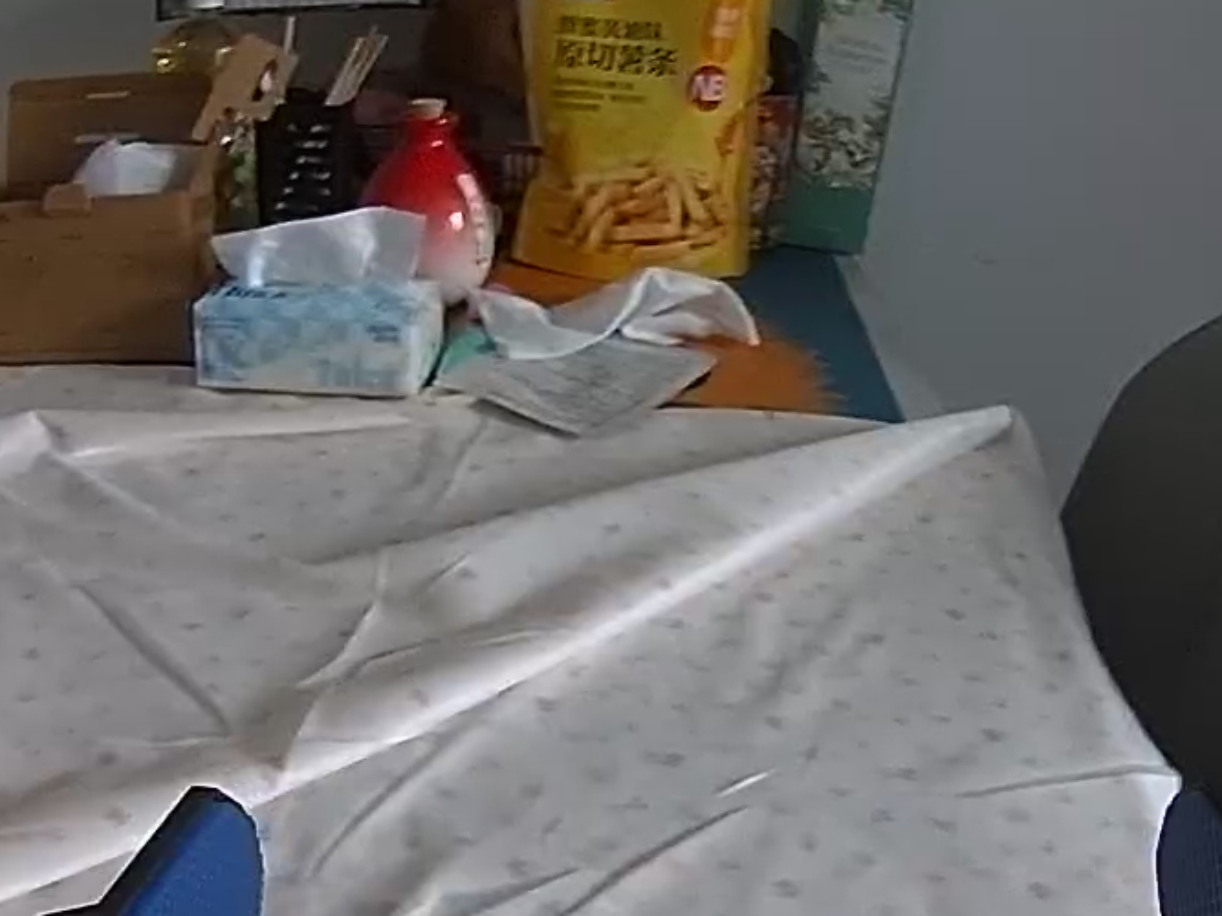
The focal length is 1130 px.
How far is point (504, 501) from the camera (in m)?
0.563
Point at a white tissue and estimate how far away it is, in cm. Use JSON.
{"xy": [658, 310], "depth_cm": 77.3}
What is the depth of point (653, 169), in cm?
86.2
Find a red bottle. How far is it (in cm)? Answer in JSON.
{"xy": [424, 178], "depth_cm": 74.6}
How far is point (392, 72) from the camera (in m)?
0.948
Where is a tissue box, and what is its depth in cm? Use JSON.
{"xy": [312, 334], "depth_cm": 62.3}
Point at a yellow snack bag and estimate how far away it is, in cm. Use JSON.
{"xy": [647, 28], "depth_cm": 82.4}
